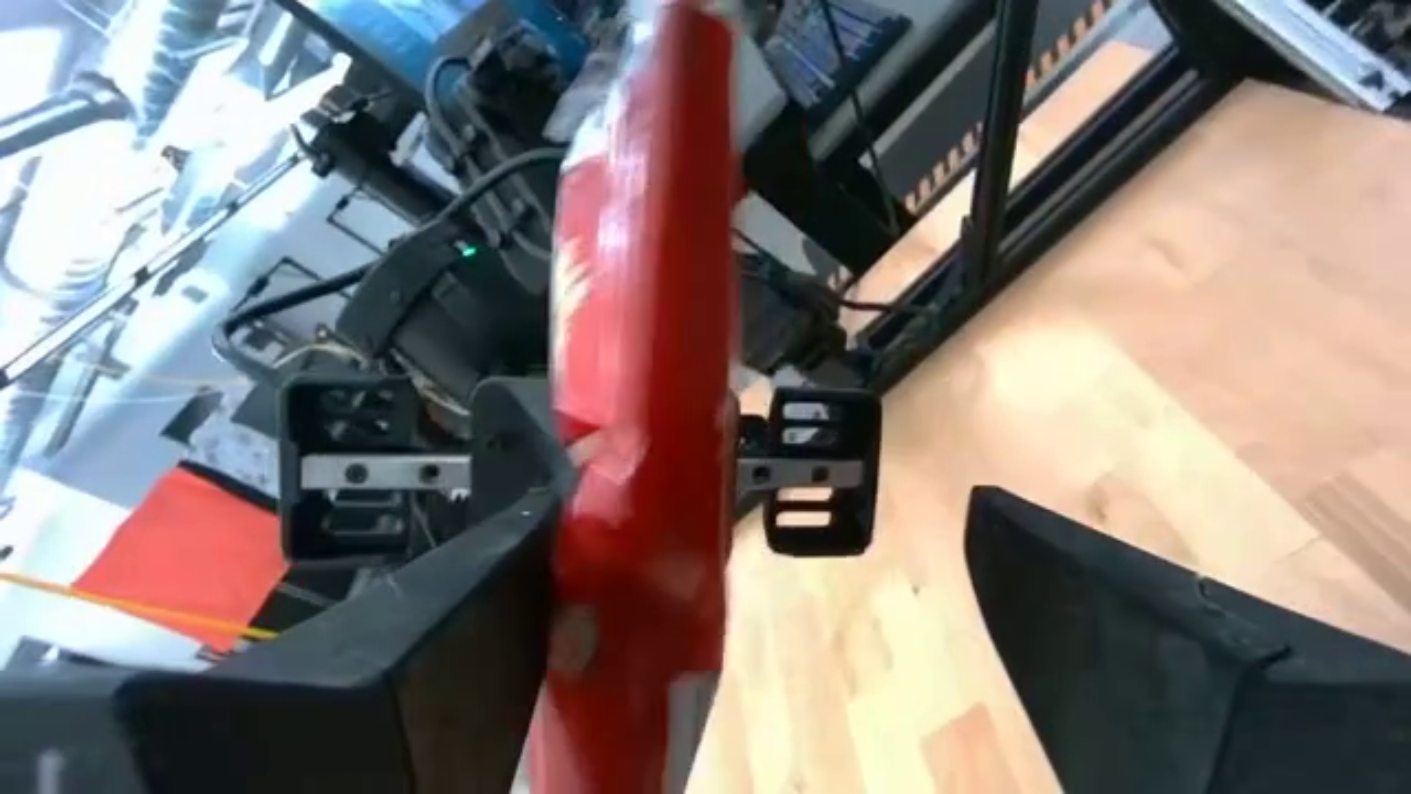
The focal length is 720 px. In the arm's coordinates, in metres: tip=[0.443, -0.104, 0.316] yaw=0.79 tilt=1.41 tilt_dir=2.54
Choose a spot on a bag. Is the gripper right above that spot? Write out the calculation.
Bag: pixel (640, 420)
Going straight down, the gripper lands at: (777, 528)
Error right in the image ≈ 0.004 m
Error up in the image ≈ -0.006 m, ignoring height (the point only appears above the landing spot because of the viewpoint)
Image right, in the arm's axes = (cos(yaw), sin(yaw)) = (cos(0.79), sin(0.79)) = (0.704, 0.710)
Image up, in the arm's axes = (-sin(yaw), cos(yaw)) = (-0.710, 0.704)
Move = error right · image right + error up · image up = 0.004 · (0.704, 0.710) + (-0.006) · (-0.710, 0.704) = (0.007, -0.001) m
Target = tip + move = (0.443, -0.104) + (0.007, -0.001) = (0.450, -0.105) m
Length of the move = √(0.007² + (-0.001)²) = 0.007 m
Lined up (within 0.02 m)? 0.007 < 0.02, so yes
